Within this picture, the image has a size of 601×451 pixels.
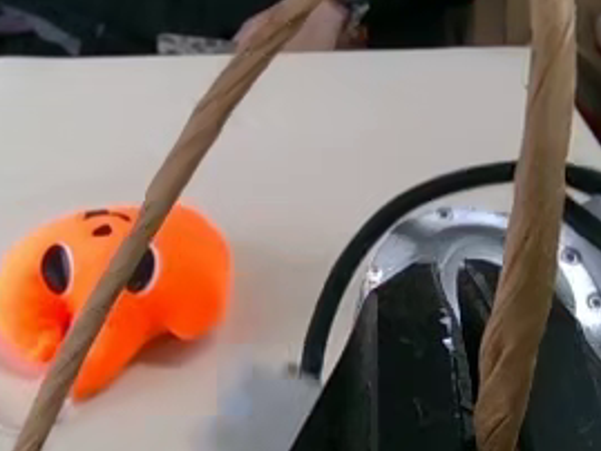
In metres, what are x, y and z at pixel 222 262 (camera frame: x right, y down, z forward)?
(-0.033, 0.016, 0.384)

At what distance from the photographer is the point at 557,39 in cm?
6.6

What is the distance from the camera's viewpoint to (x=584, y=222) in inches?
8.41

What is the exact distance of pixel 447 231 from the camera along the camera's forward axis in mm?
214

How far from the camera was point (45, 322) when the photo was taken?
0.37 meters

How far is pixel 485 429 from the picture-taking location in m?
0.07

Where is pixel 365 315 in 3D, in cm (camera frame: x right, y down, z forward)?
(0.6, 0.8, 8.0)

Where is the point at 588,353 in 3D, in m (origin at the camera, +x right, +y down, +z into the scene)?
(0.024, 0.011, 0.073)

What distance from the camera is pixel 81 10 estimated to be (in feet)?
2.92

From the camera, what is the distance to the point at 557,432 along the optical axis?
0.212 feet

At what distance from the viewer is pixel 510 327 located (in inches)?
2.59

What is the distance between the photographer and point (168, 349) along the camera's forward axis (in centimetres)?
37.7
